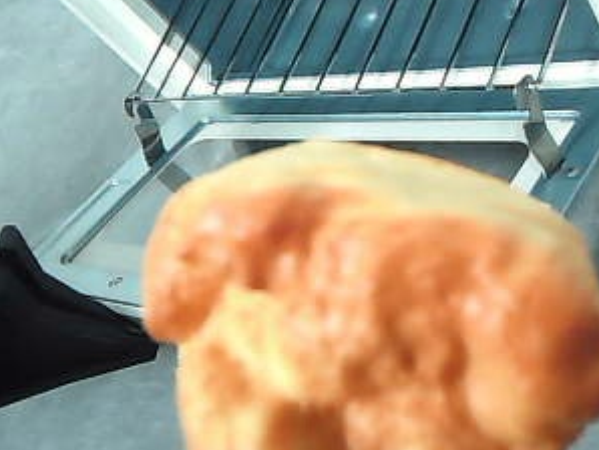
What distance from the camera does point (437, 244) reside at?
8.3 centimetres

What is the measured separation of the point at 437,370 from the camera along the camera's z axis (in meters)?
0.081

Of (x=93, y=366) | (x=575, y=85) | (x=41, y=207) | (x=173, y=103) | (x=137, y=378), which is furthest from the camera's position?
(x=41, y=207)

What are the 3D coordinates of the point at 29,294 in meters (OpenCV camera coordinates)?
(-0.120, 0.031, 0.413)

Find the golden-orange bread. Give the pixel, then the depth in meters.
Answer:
(378,380), 0.081 meters

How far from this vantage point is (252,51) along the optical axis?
564 mm

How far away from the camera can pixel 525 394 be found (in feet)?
0.257

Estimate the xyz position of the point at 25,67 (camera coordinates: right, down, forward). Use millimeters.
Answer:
(-240, -138, 823)

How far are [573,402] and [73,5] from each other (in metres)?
0.475

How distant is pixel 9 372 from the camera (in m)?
0.406

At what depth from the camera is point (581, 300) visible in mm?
82

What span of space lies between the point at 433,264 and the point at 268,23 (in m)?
0.513

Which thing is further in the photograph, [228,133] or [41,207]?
[41,207]

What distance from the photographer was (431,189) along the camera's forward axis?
0.307 feet

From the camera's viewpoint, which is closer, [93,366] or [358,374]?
[358,374]

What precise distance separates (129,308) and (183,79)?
14.6 cm

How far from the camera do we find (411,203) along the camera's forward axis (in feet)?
0.290

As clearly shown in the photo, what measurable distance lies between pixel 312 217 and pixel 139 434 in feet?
1.418
